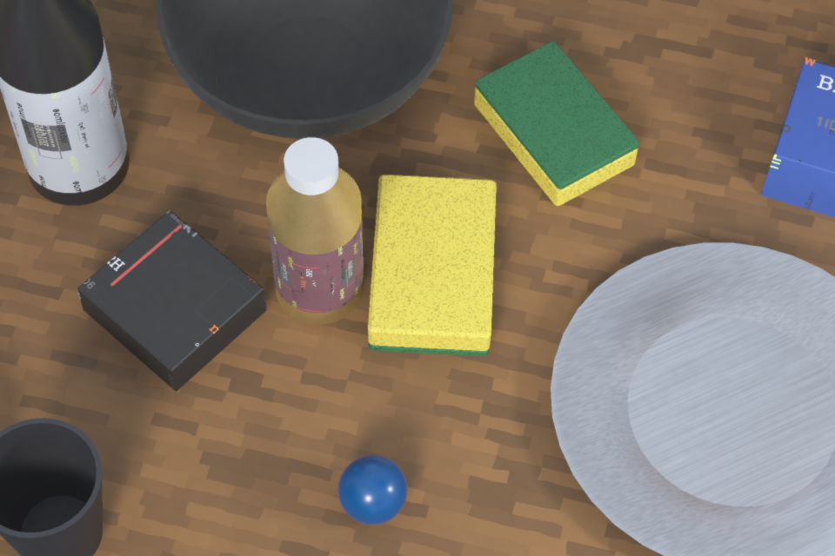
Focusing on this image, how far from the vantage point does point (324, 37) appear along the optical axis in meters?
1.203

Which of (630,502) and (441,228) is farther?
(441,228)

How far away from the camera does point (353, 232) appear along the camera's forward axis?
102.7cm

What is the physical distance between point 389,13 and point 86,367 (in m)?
0.319

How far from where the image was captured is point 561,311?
1.103 metres

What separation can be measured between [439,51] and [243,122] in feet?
0.431

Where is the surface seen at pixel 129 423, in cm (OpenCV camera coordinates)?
(-17.2, 8.7, 106.1)

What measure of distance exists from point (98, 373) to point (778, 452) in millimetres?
409

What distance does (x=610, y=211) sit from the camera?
114.1 cm

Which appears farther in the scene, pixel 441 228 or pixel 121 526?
pixel 441 228

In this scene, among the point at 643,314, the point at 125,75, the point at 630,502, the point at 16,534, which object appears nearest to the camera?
the point at 16,534

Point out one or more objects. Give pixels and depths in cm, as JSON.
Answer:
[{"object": "box", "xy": [172, 300], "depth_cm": 107.1}, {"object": "bottle", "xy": [316, 234], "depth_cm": 100.9}]

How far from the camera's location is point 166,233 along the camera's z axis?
1094mm

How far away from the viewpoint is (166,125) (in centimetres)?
117.0

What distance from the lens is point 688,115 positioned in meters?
1.180

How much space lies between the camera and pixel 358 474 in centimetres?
100.4

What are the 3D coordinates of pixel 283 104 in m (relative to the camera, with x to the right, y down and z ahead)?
(-0.088, -0.114, 1.174)

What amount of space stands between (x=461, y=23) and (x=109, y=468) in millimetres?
394
